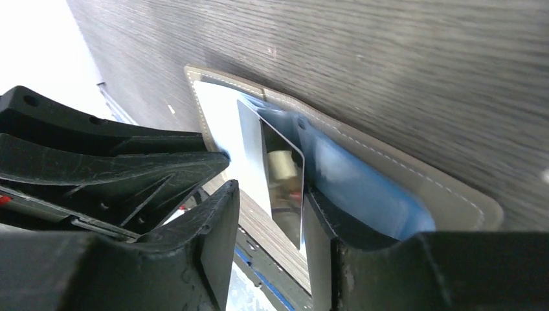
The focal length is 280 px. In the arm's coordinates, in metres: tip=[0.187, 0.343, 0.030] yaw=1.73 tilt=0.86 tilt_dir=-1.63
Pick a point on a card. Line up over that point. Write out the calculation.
Card: at (281, 182)
Where the gripper would land: (276, 184)
Gap right in the picture ~ 0.003 m
Gap up in the picture ~ 0.004 m
Picture right, in the arm's axes = (cos(yaw), sin(yaw)) = (cos(1.73), sin(1.73)) = (-0.159, 0.987)
Picture up, in the arm's axes = (-sin(yaw), cos(yaw)) = (-0.987, -0.159)
Move = gap right * picture right + gap up * picture up = 0.003 * (-0.159, 0.987) + 0.004 * (-0.987, -0.159) = (-0.004, 0.002) m
New position = tip + move = (0.187, 0.343) + (-0.004, 0.002) = (0.183, 0.345) m
Length of the move = sqrt((-0.004)**2 + 0.002**2) = 0.004 m
Lined up before moving (within 0.02 m)? 0.004 < 0.02, so yes
